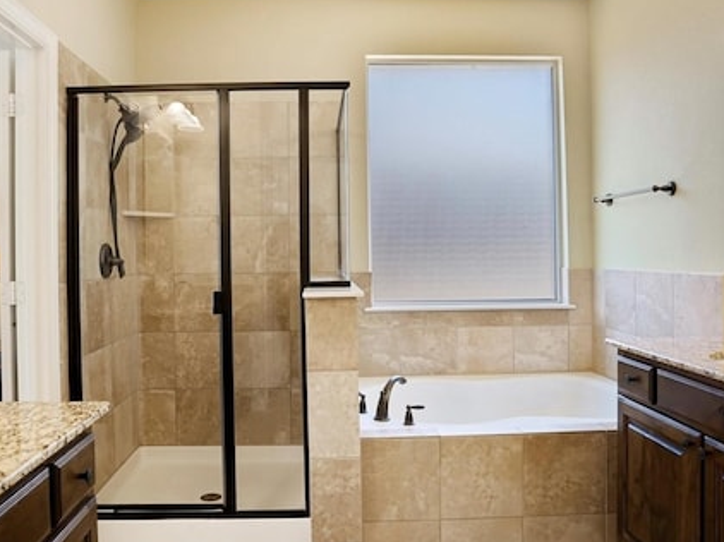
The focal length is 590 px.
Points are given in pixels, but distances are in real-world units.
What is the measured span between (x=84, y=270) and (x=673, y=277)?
271 centimetres

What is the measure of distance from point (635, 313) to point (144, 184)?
8.46 feet

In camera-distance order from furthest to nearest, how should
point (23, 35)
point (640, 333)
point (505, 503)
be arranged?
point (640, 333) > point (505, 503) > point (23, 35)

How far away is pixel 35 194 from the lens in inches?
90.6

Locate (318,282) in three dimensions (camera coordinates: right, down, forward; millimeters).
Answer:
(-200, 47, 2608)

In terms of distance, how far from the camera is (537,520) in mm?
2507

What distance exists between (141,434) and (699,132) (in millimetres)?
2951

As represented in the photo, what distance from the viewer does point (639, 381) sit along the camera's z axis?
211 centimetres

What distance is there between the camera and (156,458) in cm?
287

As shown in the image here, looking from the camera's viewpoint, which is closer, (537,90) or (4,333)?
(4,333)

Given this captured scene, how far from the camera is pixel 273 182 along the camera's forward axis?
2.59 meters

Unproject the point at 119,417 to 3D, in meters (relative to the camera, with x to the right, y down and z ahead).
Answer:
(-1.18, 0.71, 2.78)

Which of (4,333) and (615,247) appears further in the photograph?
(615,247)

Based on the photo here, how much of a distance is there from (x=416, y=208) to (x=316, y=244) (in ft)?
3.53

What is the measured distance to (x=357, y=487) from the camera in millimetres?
2374

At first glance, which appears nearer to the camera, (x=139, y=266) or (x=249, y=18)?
(x=139, y=266)

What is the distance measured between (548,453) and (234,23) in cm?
282

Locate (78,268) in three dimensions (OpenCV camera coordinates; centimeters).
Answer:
(-125, -1, 250)

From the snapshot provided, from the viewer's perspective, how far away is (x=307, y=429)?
240 cm

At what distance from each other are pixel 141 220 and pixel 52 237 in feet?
1.62

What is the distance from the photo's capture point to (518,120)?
3.63 meters

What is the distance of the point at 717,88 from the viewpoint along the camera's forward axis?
8.41ft

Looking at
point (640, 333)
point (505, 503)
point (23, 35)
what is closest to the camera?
point (23, 35)
